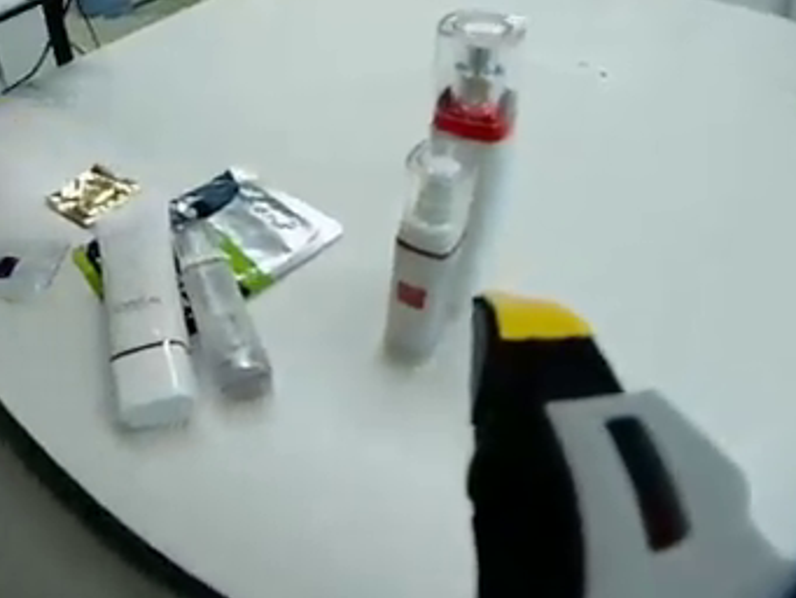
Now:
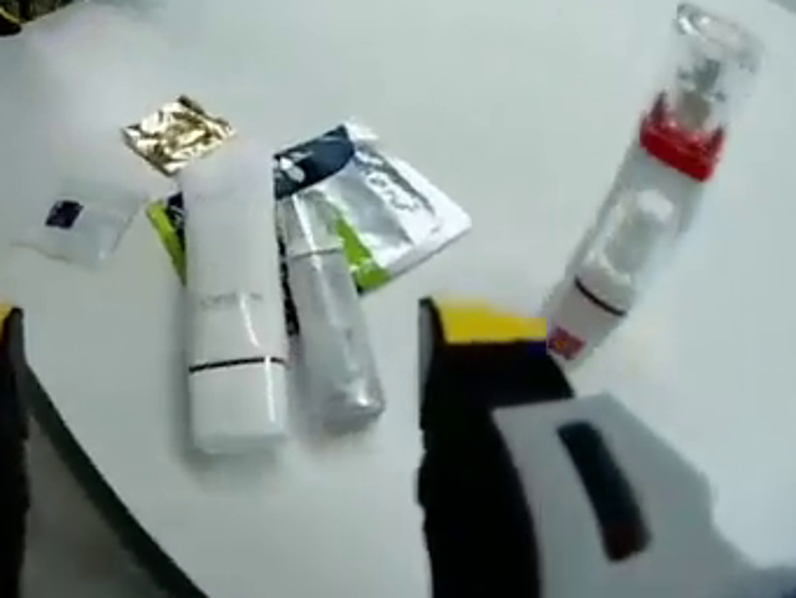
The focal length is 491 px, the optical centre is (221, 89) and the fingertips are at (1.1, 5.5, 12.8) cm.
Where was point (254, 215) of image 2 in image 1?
[154, 243]
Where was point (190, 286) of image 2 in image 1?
[107, 301]
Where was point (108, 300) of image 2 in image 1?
[44, 326]
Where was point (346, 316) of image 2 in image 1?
[228, 305]
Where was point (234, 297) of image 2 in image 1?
[140, 302]
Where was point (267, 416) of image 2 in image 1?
[171, 384]
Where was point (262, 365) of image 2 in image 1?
[163, 347]
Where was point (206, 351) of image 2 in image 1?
[121, 344]
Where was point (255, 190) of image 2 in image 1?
[155, 225]
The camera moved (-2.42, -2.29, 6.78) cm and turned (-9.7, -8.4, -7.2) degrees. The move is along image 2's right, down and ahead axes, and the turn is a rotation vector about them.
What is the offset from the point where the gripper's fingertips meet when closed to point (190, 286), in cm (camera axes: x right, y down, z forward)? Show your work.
Same point in image 1: (107, 301)
Lens distortion: too large to triangulate
Estimated depth ≈ 22.3 cm
Right of the camera ≈ -1.5 cm
Down from the camera ≈ 9.5 cm
From the fingertips = (right, down, depth) − fingertips = (-1.5, 9.5, 22.3) − (1.1, 5.5, 12.8) = (-2.6, 4.0, 9.5) cm
Would the fingertips close on that exact spot? no
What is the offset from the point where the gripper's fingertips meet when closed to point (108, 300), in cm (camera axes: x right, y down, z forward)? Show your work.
Same point in image 1: (44, 326)
Lens distortion: too large to triangulate
Estimated depth ≈ 24.1 cm
Right of the camera ≈ -6.1 cm
Down from the camera ≈ 11.3 cm
From the fingertips = (right, down, depth) − fingertips = (-6.1, 11.3, 24.1) − (1.1, 5.5, 12.8) = (-7.2, 5.8, 11.3) cm
Would the fingertips close on that exact spot? no
